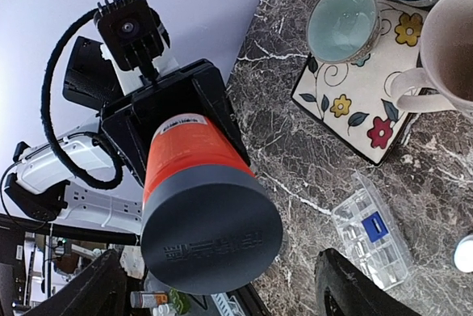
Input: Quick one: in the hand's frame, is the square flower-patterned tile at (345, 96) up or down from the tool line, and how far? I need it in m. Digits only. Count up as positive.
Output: -0.033
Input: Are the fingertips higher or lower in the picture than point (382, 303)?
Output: higher
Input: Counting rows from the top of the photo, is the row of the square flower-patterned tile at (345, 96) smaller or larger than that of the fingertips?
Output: smaller
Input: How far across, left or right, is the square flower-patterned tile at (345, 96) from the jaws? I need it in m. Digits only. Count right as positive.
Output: 0.179
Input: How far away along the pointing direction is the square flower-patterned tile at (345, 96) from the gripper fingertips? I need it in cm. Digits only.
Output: 28.6
